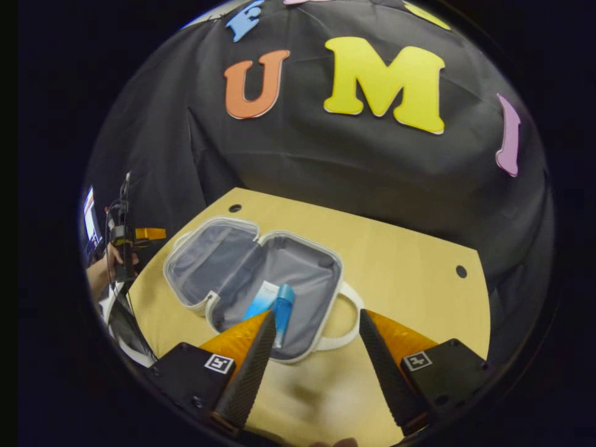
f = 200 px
Q1. Report the depth value at the point at [175, 370]. Round it. Write numbers in words.
A1. five centimetres

Q2. Report the depth value at the point at [421, 255]. Round it. Write numbers in words.
A2. fifty centimetres

Q3. How far does the point at [264, 130] lie from the point of view of this shot? Round it. Write numbers in words.
A3. sixty-three centimetres

Q4. Say whether the point at [298, 321] is located less than 40 centimetres from the camera that shot this.
A4. yep

Q5. which one is more distant the point at [388, 203] or the point at [403, 370]
A5. the point at [388, 203]

Q6. Is the point at [398, 277] less than 100 centimetres away from where the picture was taken?
A6. yep

Q7. In the actual world, the point at [264, 130] is how far from the point at [298, 321]? Round it. Write numbers in words.
A7. sixty-five centimetres

